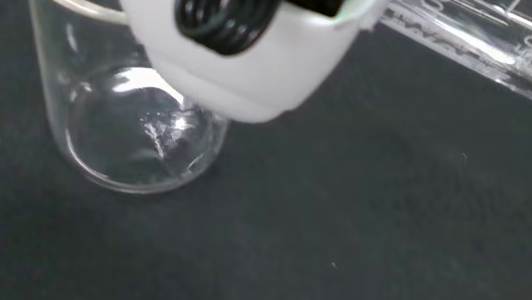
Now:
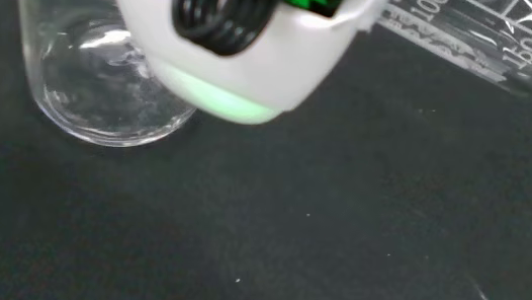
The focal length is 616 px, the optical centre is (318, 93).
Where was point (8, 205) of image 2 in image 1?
[28, 252]
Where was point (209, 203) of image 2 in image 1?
[230, 248]
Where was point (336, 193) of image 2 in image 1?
[361, 237]
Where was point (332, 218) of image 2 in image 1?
[358, 263]
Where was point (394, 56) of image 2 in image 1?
[420, 96]
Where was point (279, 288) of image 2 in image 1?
out of view
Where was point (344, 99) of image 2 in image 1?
[368, 141]
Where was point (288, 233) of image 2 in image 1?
[312, 280]
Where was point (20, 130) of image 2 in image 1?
[43, 177]
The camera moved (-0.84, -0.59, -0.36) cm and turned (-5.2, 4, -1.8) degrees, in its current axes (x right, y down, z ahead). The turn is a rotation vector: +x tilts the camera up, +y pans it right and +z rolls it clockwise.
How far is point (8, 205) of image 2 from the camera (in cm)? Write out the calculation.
Same point in image 1: (28, 252)
Lens distortion: small
Corrected for the turn = (28, 252) rotated by (5.2, -4, 1.8) degrees = (-24, 188)
Parallax in x = -24 - 8 = -32 px
Pixels from centre = -24 - 318 = -342 px
Depth = (focal length * move right - pixels from centre * move ahead) / parallax = (616 * (-0.84) - (-342) * (-0.36)) / (-32) = (-517.44 - 123.12) / (-32) = -640.56 / (-32) = 20.0 cm
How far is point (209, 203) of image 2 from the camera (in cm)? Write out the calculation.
Same point in image 1: (230, 248)
Lens distortion: small
Corrected for the turn = (230, 248) rotated by (5.2, -4, 1.8) degrees = (184, 188)
Parallax in x = 184 - 209 = -25 px
Pixels from centre = 184 - 318 = -134 px
Depth = (focal length * move right - pixels from centre * move ahead) / parallax = (616 * (-0.84) - (-134) * (-0.36)) / (-25) = (-517.44 - 48.24) / (-25) = -565.68 / (-25) = 22.6 cm
